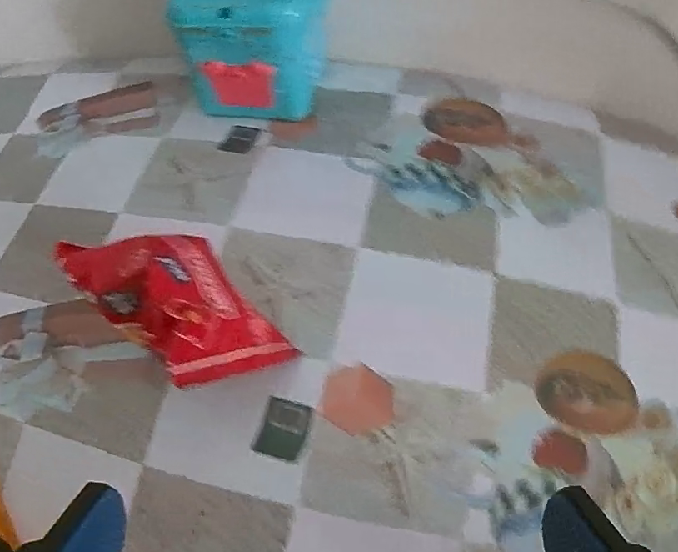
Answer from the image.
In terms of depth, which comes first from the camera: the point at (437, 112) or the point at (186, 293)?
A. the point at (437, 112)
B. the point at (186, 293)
B. the point at (186, 293)

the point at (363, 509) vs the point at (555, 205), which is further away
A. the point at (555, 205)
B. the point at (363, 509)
A. the point at (555, 205)

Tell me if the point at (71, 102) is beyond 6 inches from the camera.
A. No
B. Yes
B. Yes

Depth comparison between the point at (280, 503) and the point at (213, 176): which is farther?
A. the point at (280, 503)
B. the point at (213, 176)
B. the point at (213, 176)

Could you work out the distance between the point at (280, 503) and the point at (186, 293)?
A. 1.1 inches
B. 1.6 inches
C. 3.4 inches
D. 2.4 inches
C. 3.4 inches

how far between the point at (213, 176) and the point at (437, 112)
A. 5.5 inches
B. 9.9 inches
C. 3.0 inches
A. 5.5 inches

